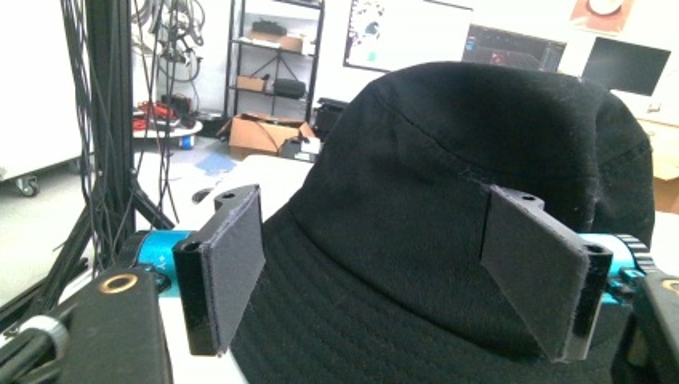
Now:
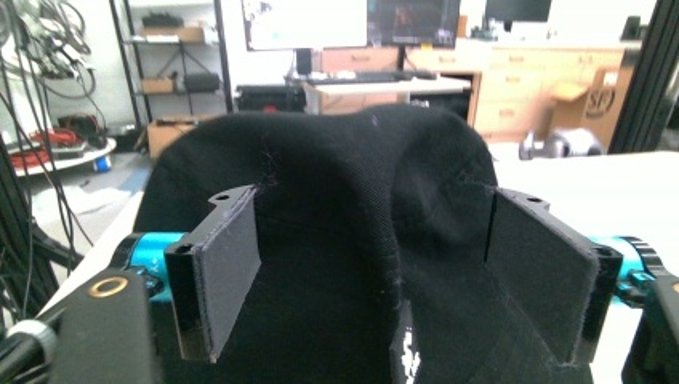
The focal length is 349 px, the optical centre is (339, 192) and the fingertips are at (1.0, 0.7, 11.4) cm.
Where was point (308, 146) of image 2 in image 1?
[519, 88]
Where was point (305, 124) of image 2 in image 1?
[516, 72]
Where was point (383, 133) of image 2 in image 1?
[588, 88]
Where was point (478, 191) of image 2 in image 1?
[633, 178]
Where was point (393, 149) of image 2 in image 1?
[596, 101]
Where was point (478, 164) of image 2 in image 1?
[639, 153]
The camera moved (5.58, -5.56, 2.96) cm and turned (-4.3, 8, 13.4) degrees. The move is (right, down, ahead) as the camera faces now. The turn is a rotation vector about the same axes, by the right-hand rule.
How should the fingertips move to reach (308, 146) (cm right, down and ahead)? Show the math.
In image 1: (519, 88)
Lens distortion: small
Without the rotation = (519, 88) rotated by (4.3, -8, -13.4) degrees = (435, 33)
Parallax in x = 435 − 308 = 127 px
Pixels from centre = 435 − 339 = 96 px
Depth = (focal length × move right − pixels from centre × move ahead) ÷ parallax = (349 × 5.58 − 96 × 2.96) ÷ 127 = (1947.42 − 284.16) ÷ 127 = 1663.26 ÷ 127 = 13.1 cm
Right of the camera = (x − centre x) × depth ÷ focal length = (308 − 339) × 13.1 ÷ 349 = -1.2 cm
Down from the camera = (y − centre y) × depth ÷ focal length = (146 − 192) × 13.1 ÷ 349 = -1.7 cm
From the fingertips = (right, down, depth) − fingertips = (-1.2, -1.7, 13.1) − (1.0, 0.7, 11.4) = (-2.2, -2.4, 1.7) cm
If I closed now, would that point be between the fingertips? no
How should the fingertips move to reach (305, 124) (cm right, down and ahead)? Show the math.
In image 1: (516, 72)
Lens distortion: small
Without the rotation = (516, 72) rotated by (4.3, -8, -13.4) degrees = (429, 17)
Parallax in x = 429 − 305 = 124 px
Pixels from centre = 429 − 339 = 90 px
Depth = (focal length × move right − pixels from centre × move ahead) ÷ parallax = (349 × 5.58 − 90 × 2.96) ÷ 124 = (1947.42 − 266.4) ÷ 124 = 1681.02 ÷ 124 = 13.6 cm
Right of the camera = (x − centre x) × depth ÷ focal length = (305 − 339) × 13.6 ÷ 349 = -1.3 cm
Down from the camera = (y − centre y) × depth ÷ focal length = (124 − 192) × 13.6 ÷ 349 = -2.6 cm
From the fingertips = (right, down, depth) − fingertips = (-1.3, -2.6, 13.6) − (1.0, 0.7, 11.4) = (-2.3, -3.3, 2.2) cm
If I closed now, would that point be between the fingertips? no
